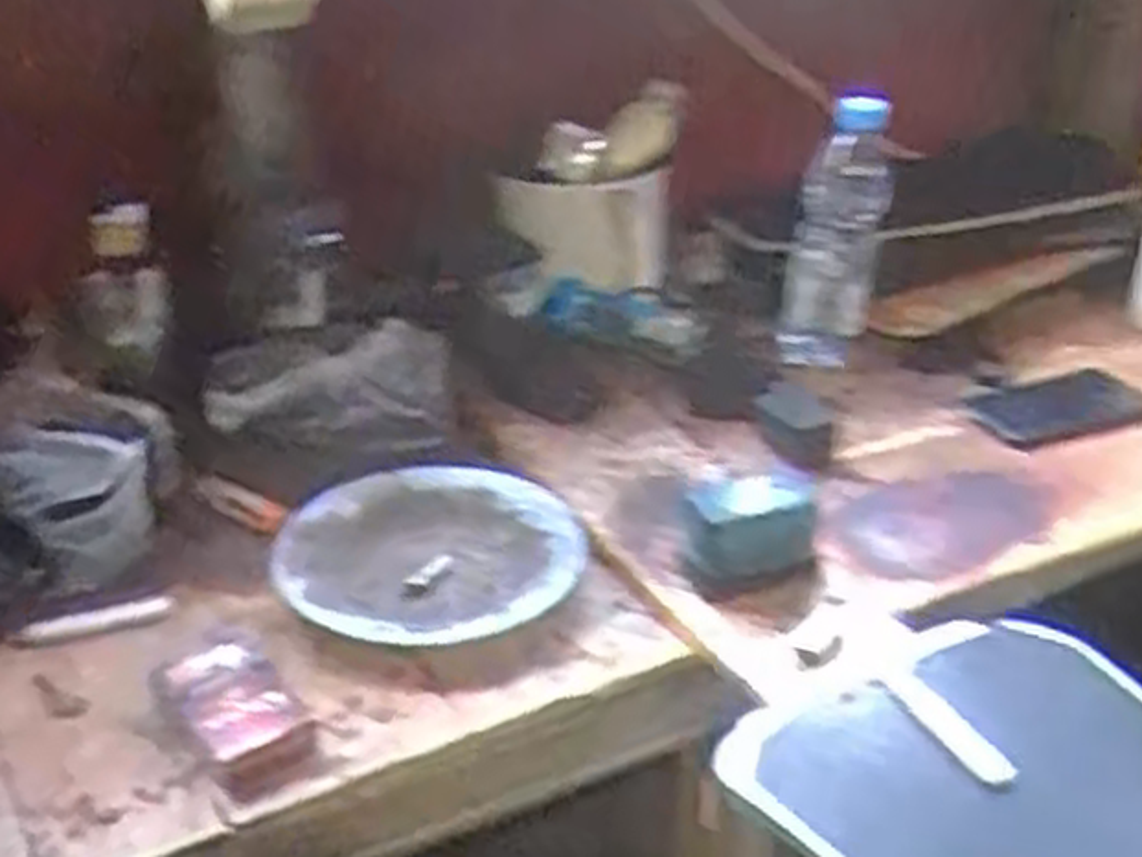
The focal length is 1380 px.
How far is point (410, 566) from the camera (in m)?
0.912
